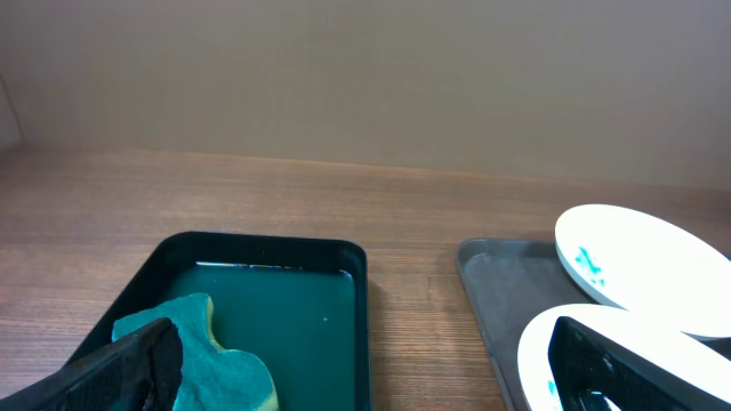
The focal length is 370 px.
If you compare the small black tray at [519, 284] and the sponge, the one nearest the gripper jaws is the sponge.
